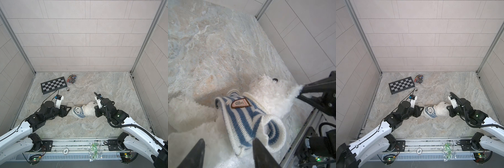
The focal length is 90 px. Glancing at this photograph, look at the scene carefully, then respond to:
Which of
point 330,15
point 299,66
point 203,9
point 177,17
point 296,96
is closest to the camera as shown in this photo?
point 296,96

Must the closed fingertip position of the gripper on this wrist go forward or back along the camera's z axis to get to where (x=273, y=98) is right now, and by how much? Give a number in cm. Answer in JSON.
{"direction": "forward", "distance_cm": 12.5}

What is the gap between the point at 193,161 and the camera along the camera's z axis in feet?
0.18

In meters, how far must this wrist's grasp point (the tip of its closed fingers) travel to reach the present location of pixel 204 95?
0.19

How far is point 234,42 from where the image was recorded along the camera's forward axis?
1.443 feet

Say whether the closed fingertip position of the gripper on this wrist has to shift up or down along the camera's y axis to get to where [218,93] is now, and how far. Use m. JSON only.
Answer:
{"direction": "up", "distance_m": 0.028}

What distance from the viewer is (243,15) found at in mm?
637

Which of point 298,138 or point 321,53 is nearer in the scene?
point 298,138

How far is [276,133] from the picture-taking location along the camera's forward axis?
165 millimetres

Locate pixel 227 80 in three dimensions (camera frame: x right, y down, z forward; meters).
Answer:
(-0.088, -0.011, 0.316)

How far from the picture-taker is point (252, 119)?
151 millimetres

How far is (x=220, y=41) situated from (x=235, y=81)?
176mm

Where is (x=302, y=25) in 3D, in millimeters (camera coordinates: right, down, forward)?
(284, -319, 668)

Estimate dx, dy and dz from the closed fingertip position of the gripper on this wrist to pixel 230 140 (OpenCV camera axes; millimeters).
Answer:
(-6, 20, 39)

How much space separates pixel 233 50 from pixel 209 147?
36.7 cm

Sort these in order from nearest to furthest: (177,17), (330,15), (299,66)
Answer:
(177,17) < (330,15) < (299,66)

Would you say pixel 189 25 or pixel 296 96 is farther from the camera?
pixel 189 25

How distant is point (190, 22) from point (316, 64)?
0.69 metres

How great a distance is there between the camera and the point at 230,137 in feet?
0.42

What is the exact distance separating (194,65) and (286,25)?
2.196 ft

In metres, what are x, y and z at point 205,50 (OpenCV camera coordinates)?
(-0.165, -0.111, 0.309)

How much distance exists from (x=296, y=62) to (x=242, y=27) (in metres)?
0.42

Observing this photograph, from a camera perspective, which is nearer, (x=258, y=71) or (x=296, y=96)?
(x=296, y=96)

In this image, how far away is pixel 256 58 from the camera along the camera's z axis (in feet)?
1.64

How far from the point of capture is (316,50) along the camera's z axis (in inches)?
25.90

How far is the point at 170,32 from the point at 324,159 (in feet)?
2.36

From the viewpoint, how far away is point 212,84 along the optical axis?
0.888ft
